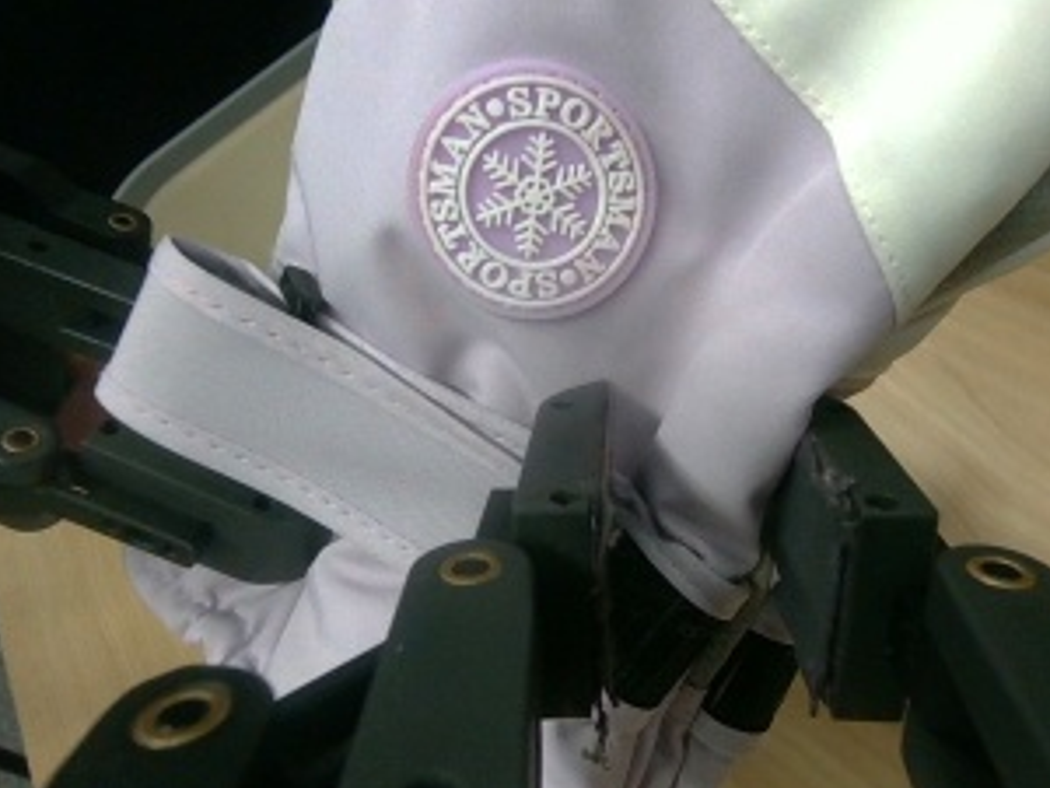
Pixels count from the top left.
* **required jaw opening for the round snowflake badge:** 0.03 meters
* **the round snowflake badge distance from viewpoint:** 0.09 meters
